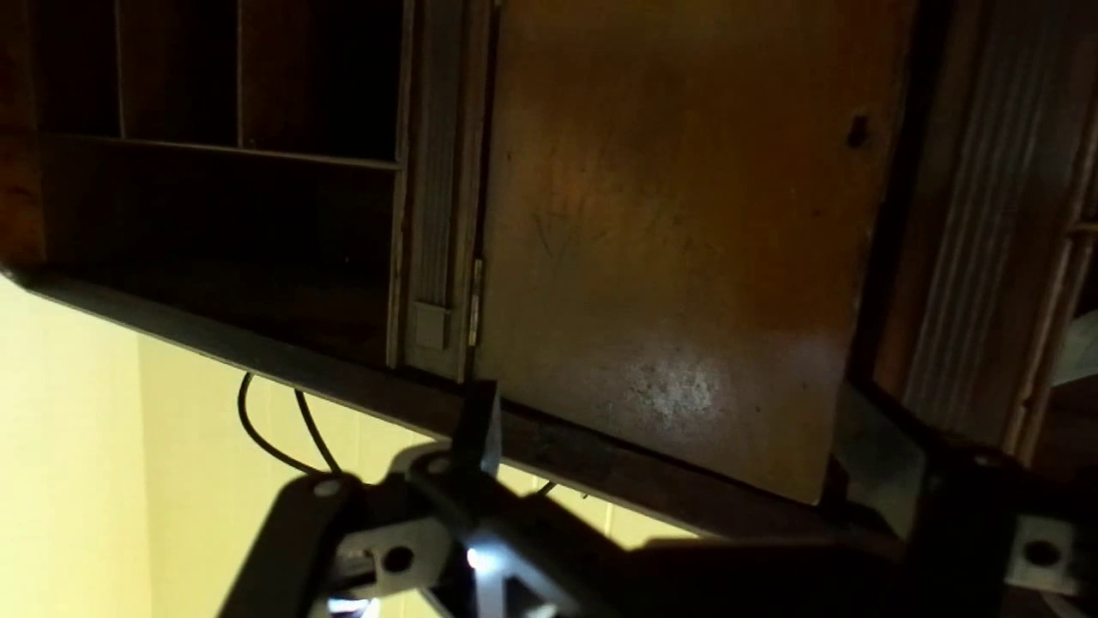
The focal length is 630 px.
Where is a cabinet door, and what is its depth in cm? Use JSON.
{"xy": [687, 223], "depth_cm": 21.4}
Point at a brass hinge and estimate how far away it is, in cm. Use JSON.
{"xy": [474, 301], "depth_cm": 26.9}
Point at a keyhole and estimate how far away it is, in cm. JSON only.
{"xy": [858, 130], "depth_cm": 18.2}
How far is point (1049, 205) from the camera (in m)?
0.167
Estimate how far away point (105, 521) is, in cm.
93.2
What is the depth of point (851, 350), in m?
0.193
